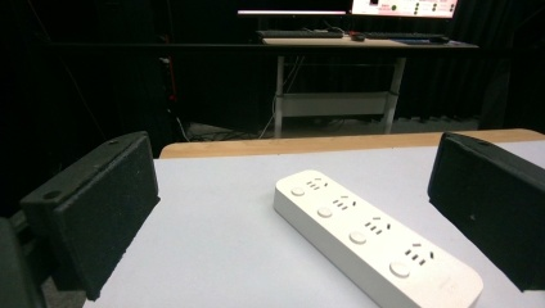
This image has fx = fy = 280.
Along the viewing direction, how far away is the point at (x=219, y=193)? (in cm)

Close to 36.2 cm.

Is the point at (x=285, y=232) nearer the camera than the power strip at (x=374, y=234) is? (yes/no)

no

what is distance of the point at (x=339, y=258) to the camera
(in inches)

Approximately 10.0 in.

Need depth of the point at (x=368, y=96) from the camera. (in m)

Approximately 1.901 m.

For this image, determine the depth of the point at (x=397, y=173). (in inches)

Estimated at 16.4 in.

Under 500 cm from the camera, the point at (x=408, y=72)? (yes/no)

yes

